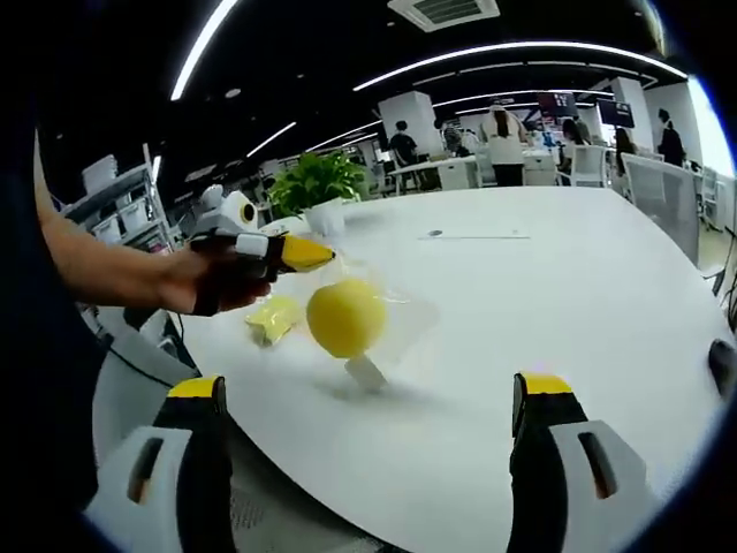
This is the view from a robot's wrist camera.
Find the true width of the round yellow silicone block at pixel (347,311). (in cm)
7.6 cm
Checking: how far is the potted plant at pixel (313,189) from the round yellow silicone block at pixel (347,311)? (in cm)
71.2 cm
